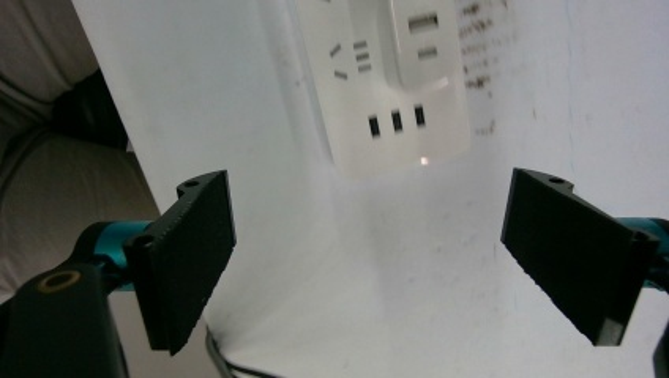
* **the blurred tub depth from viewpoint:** not in frame
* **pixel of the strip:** (387, 95)
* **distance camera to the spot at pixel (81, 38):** 35 centimeters
